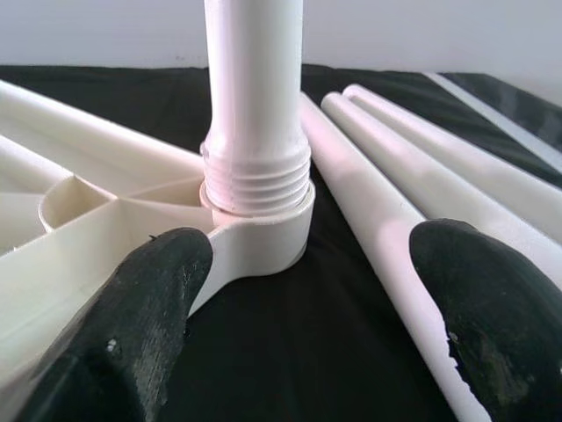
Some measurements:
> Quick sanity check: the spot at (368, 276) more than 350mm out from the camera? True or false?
False.
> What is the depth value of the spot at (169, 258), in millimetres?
Depth: 79mm.
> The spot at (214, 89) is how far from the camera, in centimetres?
I'd estimate 14.6cm.
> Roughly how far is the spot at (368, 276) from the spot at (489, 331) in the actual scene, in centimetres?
About 13.1cm apart.
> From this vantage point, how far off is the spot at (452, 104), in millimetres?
I'd say 443mm.
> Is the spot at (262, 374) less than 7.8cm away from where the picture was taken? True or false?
False.
